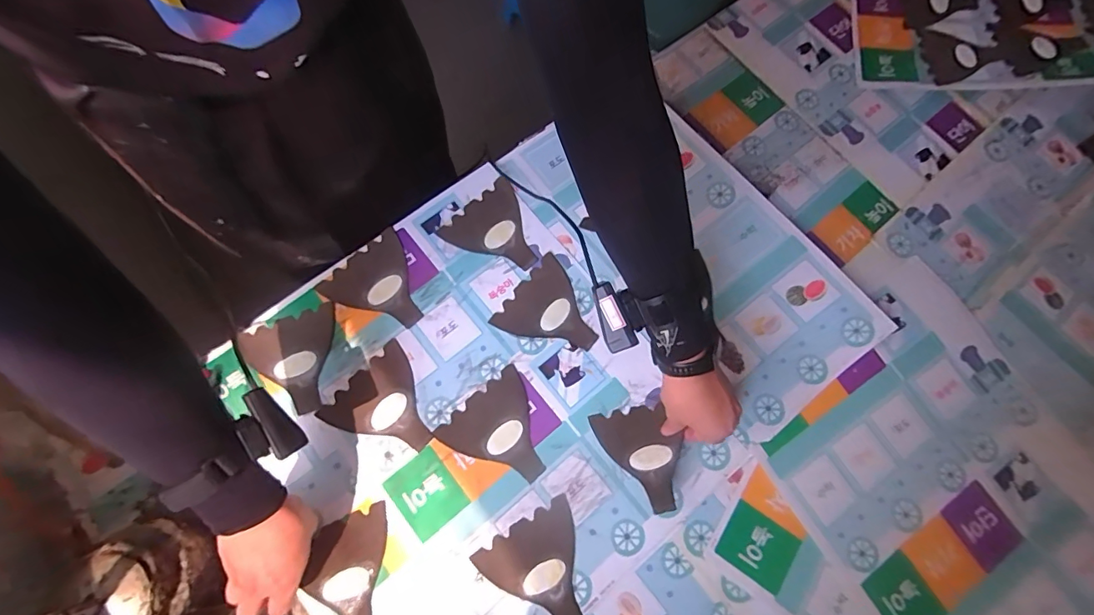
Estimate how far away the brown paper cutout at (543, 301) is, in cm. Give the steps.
Endpoints: (518, 284), (591, 347)
Actual size ~ 12.5 cm
Size in pixels = sqrt((591 - 518)**2 + (347 - 284)**2) = 96 px
Focal length ~ 470 px
Depth = focal length * actual size / size in pixels = 470 * 12.5 / 96 = 61.2 cm
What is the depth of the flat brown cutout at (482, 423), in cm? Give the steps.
Endpoints: (437, 440), (514, 366)
Actual size ~ 12.7 cm
Size in pixels = sqrt((514 - 437)**2 + (440 - 366)**2) = 107 px
Depth = focal length * actual size / size in pixels = 470 * 12.7 / 107 = 55.8 cm
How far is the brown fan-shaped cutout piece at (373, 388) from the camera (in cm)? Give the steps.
Endpoints: (396, 340), (319, 418)
Actual size ~ 13.3 cm
Size in pixels = sqrt((396 - 319)**2 + (418 - 340)**2) = 110 px
Depth = focal length * actual size / size in pixels = 470 * 13.3 / 110 = 56.8 cm
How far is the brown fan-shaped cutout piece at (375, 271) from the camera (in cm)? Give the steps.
Endpoints: (317, 291), (396, 232)
Actual size ~ 12.8 cm
Size in pixels = sqrt((396 - 317)**2 + (291 - 232)**2) = 99 px
Depth = focal length * actual size / size in pixels = 470 * 12.8 / 99 = 60.8 cm
